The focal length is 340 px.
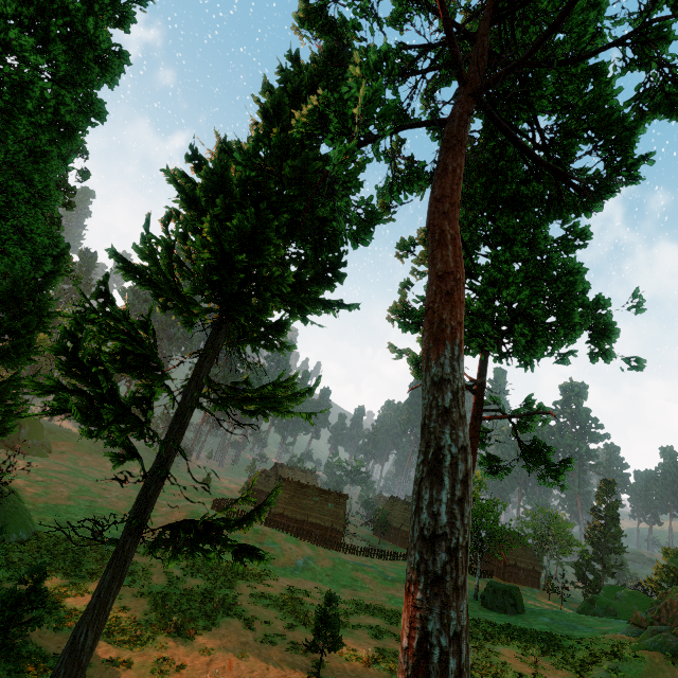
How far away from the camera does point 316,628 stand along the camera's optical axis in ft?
57.5

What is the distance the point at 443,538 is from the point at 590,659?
2674cm

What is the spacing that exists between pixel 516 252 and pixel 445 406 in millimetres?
12112

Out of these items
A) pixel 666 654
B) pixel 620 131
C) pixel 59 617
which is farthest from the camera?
pixel 666 654

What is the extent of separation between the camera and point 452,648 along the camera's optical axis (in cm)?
453

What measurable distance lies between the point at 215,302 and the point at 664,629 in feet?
106

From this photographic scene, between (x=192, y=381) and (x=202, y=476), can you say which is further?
(x=202, y=476)

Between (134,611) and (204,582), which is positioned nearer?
(134,611)

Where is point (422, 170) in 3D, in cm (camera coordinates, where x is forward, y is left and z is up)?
(1264, -310, 630)

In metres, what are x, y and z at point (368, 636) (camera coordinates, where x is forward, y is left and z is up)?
(23.33, -2.00, -20.45)

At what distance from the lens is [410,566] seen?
5.14 meters

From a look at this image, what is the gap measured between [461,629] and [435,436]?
2583 mm

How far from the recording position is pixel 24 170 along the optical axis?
10.1 metres

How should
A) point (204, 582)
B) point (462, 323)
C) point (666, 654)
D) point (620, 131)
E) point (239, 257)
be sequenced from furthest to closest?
point (204, 582), point (666, 654), point (620, 131), point (239, 257), point (462, 323)

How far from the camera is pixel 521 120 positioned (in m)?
15.0

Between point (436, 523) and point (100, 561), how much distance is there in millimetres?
31216

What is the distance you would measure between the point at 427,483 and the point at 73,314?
1161cm

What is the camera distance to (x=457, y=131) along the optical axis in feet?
32.0

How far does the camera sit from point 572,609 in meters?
55.0

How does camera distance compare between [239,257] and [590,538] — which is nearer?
[239,257]

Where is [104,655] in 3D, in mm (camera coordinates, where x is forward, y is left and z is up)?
(15297, 10588, -14269)

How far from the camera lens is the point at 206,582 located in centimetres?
2608

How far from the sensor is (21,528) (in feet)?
84.1
